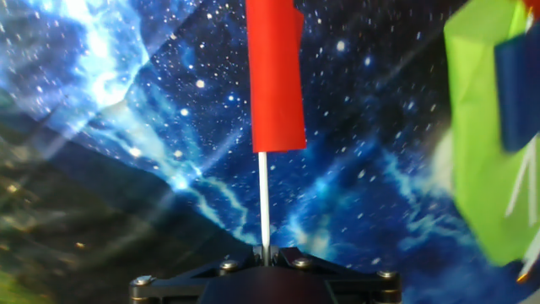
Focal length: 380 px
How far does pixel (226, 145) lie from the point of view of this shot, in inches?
About 18.5 in.
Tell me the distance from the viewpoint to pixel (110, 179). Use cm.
About 46.5 cm.
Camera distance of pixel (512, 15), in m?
About 0.453 m.
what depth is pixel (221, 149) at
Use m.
About 0.470 m.
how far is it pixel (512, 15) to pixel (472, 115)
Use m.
About 0.124 m.
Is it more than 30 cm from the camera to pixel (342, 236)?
Yes.
